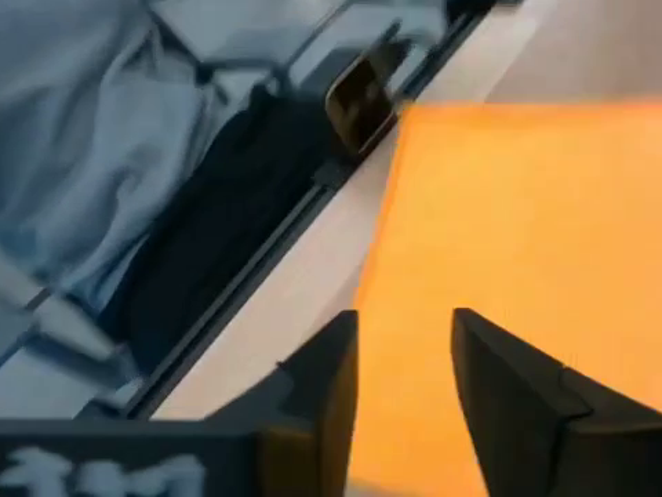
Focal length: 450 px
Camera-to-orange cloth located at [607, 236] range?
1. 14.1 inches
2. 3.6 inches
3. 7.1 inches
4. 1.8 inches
3
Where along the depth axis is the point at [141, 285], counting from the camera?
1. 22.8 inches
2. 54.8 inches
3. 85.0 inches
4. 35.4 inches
1
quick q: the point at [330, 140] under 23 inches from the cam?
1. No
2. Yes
2
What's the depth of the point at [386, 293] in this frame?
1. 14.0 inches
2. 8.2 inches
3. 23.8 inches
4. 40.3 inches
2
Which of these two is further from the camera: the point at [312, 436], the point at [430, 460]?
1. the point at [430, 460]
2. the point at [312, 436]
1
